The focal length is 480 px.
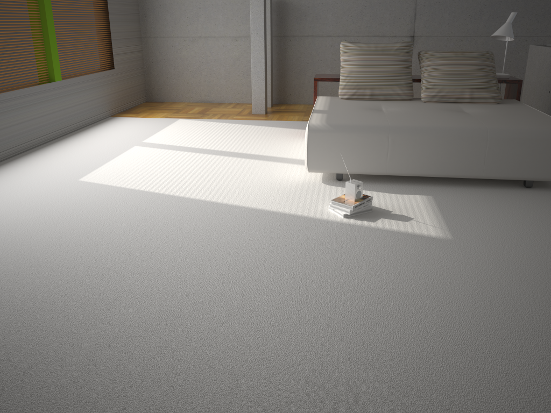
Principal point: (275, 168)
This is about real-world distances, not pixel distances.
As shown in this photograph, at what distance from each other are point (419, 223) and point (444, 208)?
375 mm

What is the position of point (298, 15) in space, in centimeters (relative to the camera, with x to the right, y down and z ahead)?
(36, -242, 754)

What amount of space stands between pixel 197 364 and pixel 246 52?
255 inches

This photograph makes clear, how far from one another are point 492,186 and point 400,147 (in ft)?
2.84

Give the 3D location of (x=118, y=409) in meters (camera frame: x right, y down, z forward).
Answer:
(-0.57, 0.88, 1.73)

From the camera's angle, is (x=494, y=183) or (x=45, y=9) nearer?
(x=494, y=183)

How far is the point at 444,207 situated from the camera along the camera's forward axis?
11.7 feet

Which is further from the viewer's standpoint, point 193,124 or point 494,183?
point 193,124

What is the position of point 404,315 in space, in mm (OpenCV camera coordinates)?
(614, 702, 2264)

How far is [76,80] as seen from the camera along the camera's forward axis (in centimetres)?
609

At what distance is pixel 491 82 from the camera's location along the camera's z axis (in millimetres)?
4857

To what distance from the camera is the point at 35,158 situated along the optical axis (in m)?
4.89

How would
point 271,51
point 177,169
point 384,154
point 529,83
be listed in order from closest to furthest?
1. point 384,154
2. point 177,169
3. point 529,83
4. point 271,51

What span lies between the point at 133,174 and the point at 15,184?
0.98m

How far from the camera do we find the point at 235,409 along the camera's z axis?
5.66ft

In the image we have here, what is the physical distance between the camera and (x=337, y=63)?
768 cm

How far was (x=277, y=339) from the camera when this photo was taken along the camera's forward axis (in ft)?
6.90

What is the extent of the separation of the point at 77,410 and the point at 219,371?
529 millimetres

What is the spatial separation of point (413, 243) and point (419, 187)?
1.08m

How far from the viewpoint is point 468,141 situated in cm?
383

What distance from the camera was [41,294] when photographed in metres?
2.46

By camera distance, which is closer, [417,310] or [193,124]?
[417,310]

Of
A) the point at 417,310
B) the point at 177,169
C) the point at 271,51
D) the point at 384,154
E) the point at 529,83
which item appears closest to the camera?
the point at 417,310
